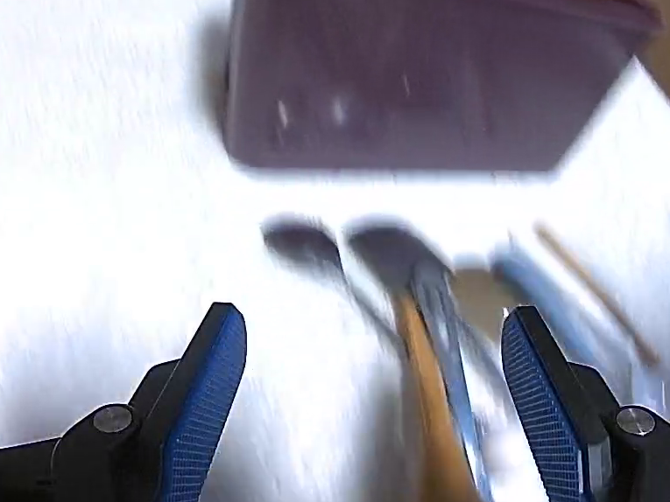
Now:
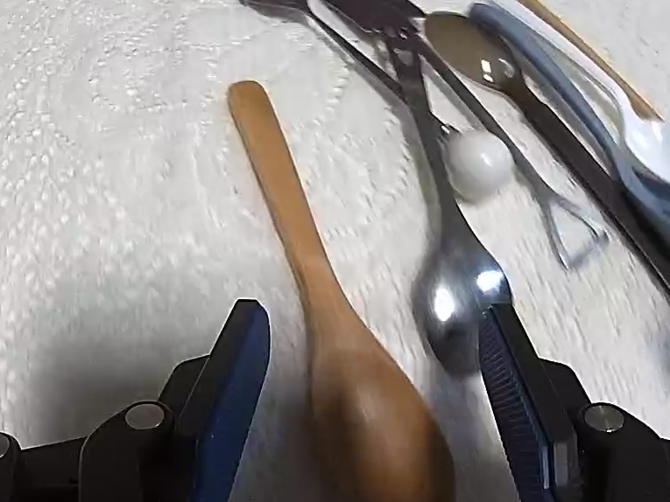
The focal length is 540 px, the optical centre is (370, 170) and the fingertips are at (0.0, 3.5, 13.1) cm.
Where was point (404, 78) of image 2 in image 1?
[423, 344]
